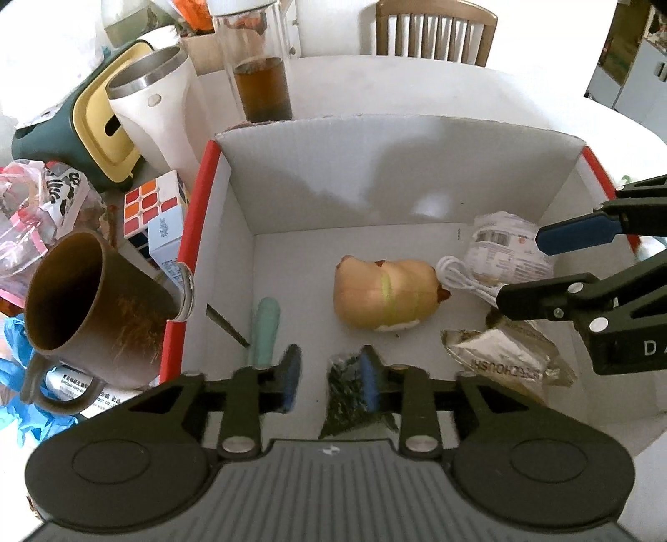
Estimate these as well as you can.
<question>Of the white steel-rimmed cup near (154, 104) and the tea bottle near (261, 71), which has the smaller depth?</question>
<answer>white steel-rimmed cup</answer>
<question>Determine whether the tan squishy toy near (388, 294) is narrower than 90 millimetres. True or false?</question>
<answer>True.</answer>
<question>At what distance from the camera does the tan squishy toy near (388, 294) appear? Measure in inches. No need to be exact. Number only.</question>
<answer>7</answer>
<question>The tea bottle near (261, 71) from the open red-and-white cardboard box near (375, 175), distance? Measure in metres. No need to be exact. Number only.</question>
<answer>0.16</answer>
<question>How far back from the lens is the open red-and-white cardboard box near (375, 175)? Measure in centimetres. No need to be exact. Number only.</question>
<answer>21</answer>
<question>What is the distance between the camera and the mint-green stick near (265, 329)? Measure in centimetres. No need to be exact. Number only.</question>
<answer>22</answer>
